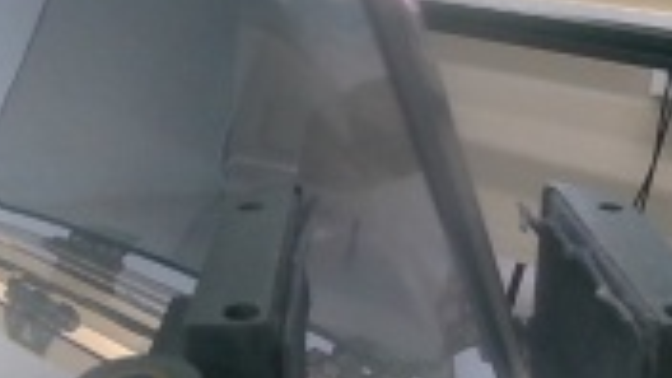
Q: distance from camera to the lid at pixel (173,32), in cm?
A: 14.4 cm.
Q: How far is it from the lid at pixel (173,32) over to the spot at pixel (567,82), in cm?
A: 125.2 cm.
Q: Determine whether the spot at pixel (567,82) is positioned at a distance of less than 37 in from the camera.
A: No.
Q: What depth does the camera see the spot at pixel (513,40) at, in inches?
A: 38.3 in.
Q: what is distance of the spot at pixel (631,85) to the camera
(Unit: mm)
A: 1257 mm.
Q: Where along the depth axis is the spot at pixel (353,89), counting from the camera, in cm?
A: 10.2 cm.
